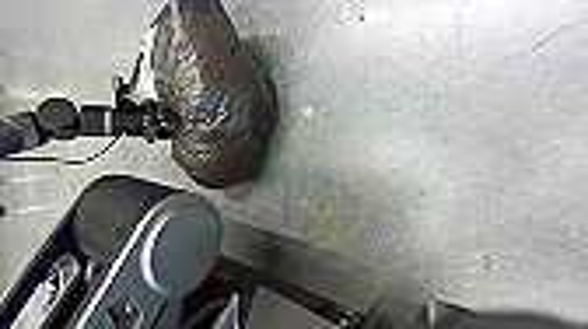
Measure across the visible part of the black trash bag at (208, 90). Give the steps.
Actual size ~ 16.7 cm
Endpoints: (166, 102), (261, 77)
Apparent size = sqrt((261 - 166)**2 + (102 - 77)**2) = 98 px
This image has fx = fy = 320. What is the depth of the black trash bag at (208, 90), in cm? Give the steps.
Distance from the camera = focal length * actual size / apparent size = 320 * 16.7 / 98 = 54.5 cm
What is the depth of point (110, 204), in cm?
39.0
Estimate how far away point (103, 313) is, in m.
0.321
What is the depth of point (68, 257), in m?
0.525
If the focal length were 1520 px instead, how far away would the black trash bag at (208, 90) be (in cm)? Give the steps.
Distance from the camera = focal length * actual size / apparent size = 1520 * 16.7 / 98 = 259.0 cm
